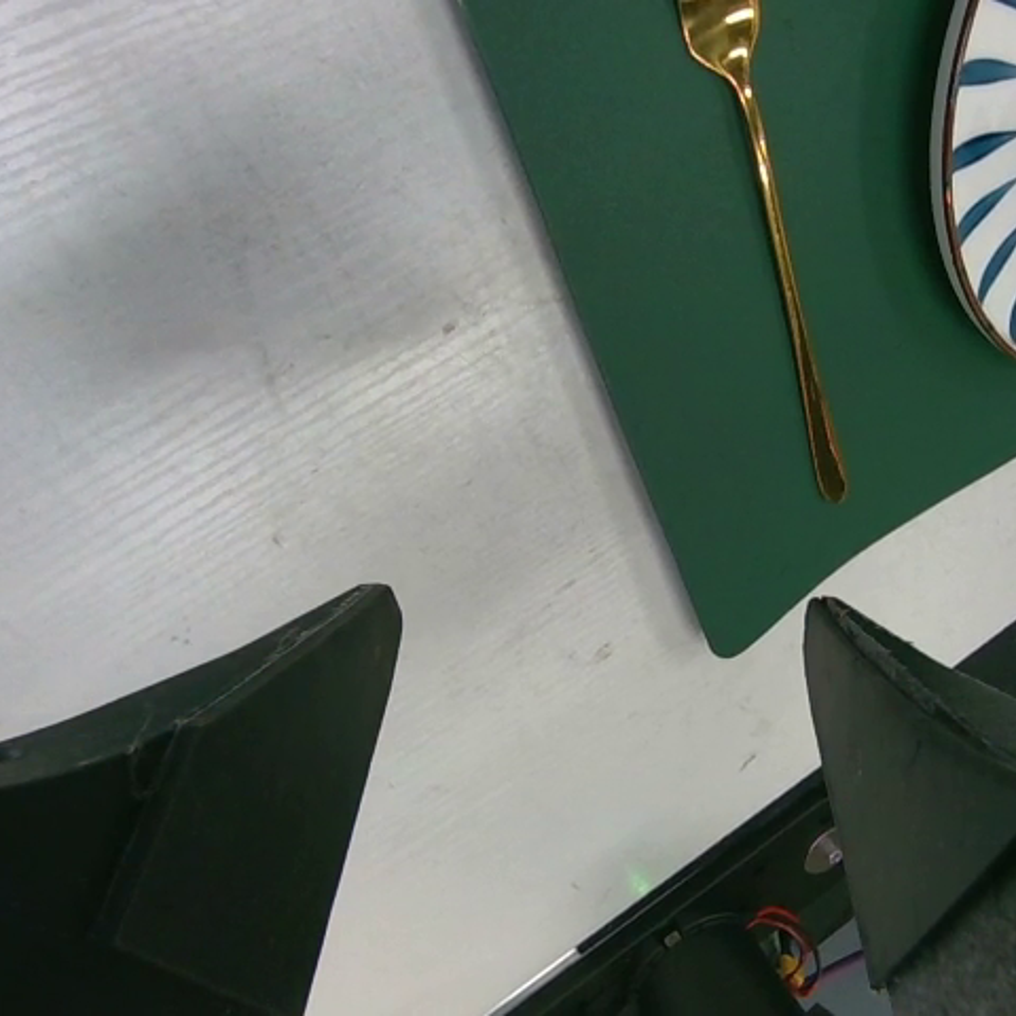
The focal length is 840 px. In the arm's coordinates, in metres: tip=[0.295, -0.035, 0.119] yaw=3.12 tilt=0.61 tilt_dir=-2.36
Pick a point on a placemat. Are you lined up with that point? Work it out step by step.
Placemat: at (627, 136)
Spot straight below the gripper: (449, 426)
Offset right in the image ≈ 0.054 m
Offset up in the image ≈ 0.074 m
Image right, in the arm's axes = (cos(yaw), sin(yaw)) = (cos(3.12), sin(3.12)) = (-1.000, 0.022)
Image up, in the arm's axes = (-sin(yaw), cos(yaw)) = (-0.022, -1.000)
Move = offset right × image right + offset up × image up = 0.054 × (-1.000, 0.022) + 0.074 × (-0.022, -1.000) = (-0.056, -0.073) m
Target = tip + move = (0.295, -0.035) + (-0.056, -0.073) = (0.239, -0.108) m
Length of the move = √((-0.056)² + (-0.073)²) = 0.092 m
Lined up (within 0.02 m)? 0.092 ≥ 0.02, so no
